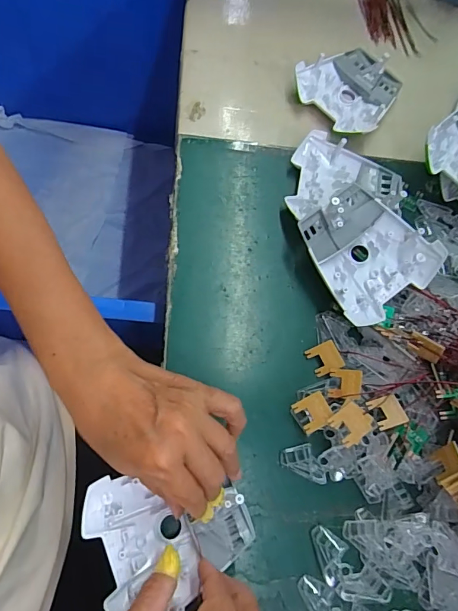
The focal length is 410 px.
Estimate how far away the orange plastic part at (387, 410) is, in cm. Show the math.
Opposite edges: (379, 397), (395, 427)
True size ≈ 2.7 cm
Size in pixels = sqrt((395 - 379)^2 + (427 - 397)^2) = 34 px
Depth = focal length * true size / size in pixels = 410 * 2.7 / 34 = 32.6 cm
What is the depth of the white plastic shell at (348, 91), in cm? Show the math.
Opposite edges: (295, 87), (401, 87)
True size ≈ 11.1 cm
Size in pixels = 401 - 295 = 106 px
Depth = focal length * true size / size in pixels = 410 * 11.1 / 106 = 42.9 cm
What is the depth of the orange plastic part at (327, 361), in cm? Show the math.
Opposite edges: (317, 345), (332, 373)
True size ≈ 2.8 cm
Size in pixels = sqrt((332 - 317)^2 + (373 - 345)^2) = 32 px
Depth = focal length * true size / size in pixels = 410 * 2.8 / 32 = 35.9 cm
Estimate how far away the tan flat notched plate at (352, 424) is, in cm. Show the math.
Opposite edges: (369, 414), (342, 445)
True size ≈ 3.1 cm
Size in pixels = sqrt((369 - 342)^2 + (445 - 414)^2) = 41 px
Depth = focal length * true size / size in pixels = 410 * 3.1 / 41 = 31.0 cm
